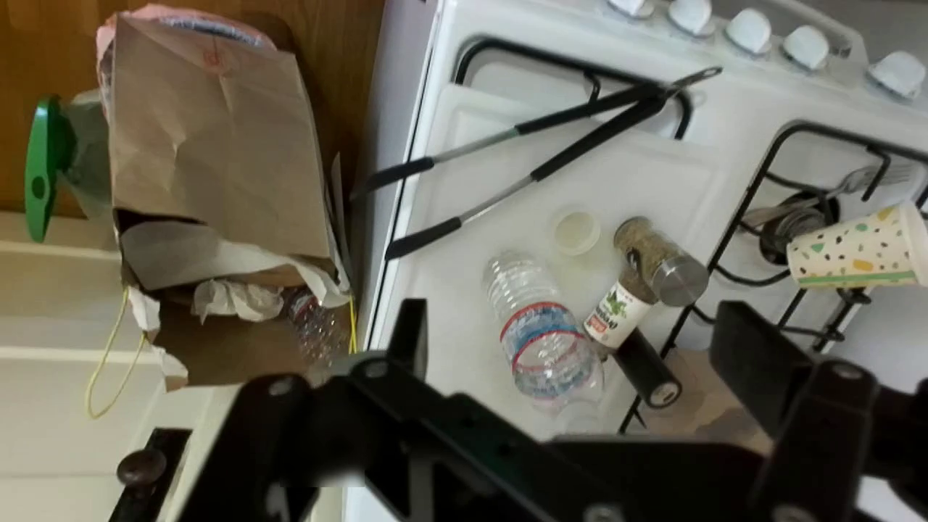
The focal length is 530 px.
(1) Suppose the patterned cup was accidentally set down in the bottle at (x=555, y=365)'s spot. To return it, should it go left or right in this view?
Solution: Right
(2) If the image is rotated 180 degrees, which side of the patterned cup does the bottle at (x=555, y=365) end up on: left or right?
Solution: Right
